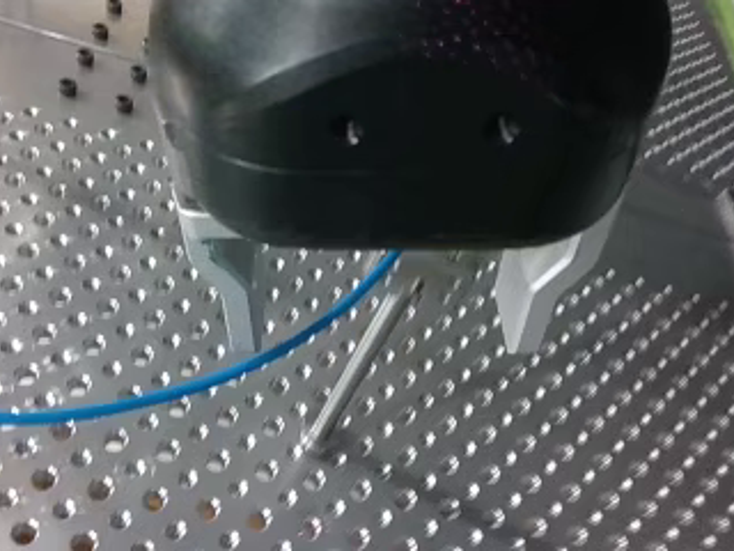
closer to camera (the spot at 528,478 vs the spot at 668,368) - The spot at 528,478.
depth of the spot at 81,122 - 0.365 m.
depth reading for the spot at 659,483 - 0.340 m.
